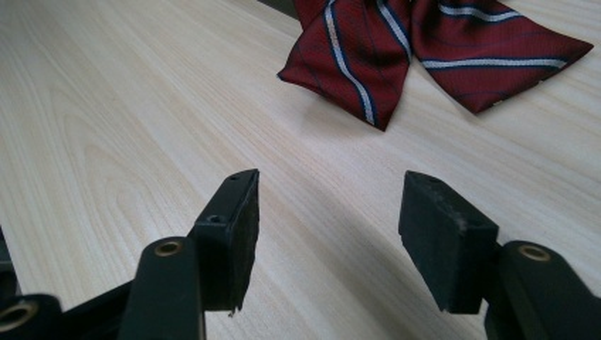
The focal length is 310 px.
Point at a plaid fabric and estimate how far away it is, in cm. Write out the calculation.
Position in the image: (489, 53)
Edges: (285, 65), (567, 65)
Size in pixels = 567 - 285 = 282 px
Real size ≈ 13.3 cm
Depth = focal length · real size / size in pixels = 310 · 13.3 / 282 = 14.6 cm
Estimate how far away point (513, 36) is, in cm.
15.6
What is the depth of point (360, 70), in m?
0.16
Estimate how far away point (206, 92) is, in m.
0.20
